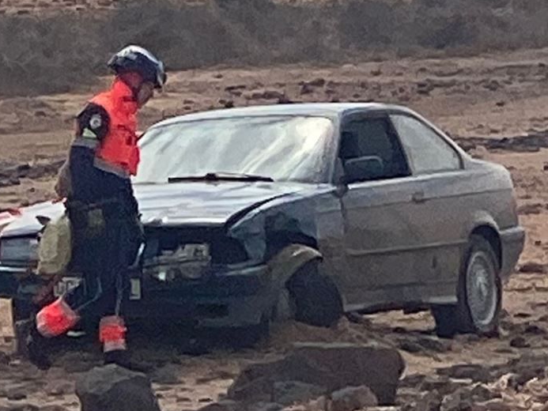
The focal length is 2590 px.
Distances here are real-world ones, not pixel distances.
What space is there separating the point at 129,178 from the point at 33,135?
52.8 feet

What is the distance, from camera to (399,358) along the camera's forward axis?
12.3m

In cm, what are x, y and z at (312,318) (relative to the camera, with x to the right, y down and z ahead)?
(22, 64, 1462)

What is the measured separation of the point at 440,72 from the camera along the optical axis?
37.2 meters

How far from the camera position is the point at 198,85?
114ft

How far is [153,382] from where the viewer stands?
13.7 metres

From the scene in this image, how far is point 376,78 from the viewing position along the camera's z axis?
36.1 m

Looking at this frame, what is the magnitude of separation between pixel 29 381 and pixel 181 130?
8.04ft

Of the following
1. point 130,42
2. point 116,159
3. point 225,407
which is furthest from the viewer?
point 130,42

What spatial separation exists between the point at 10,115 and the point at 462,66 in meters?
9.00

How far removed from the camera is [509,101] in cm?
3449

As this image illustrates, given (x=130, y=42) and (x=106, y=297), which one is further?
(x=130, y=42)

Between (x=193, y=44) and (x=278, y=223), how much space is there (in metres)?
23.8

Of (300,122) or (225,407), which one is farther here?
(300,122)

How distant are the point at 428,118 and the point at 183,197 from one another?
17742 mm

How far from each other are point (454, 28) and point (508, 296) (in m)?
23.1

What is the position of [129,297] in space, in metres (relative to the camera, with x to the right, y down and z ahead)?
(-0.79, 0.50, 14.18)

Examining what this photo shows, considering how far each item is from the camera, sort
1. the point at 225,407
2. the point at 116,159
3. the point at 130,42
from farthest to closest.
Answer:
the point at 130,42 → the point at 116,159 → the point at 225,407

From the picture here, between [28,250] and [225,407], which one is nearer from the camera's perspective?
[225,407]

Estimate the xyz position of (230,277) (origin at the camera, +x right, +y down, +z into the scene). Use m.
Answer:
(-0.23, 0.39, 14.00)

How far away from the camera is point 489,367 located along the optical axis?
13960 millimetres

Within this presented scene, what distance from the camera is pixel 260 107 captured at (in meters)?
16.0

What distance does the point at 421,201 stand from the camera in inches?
612
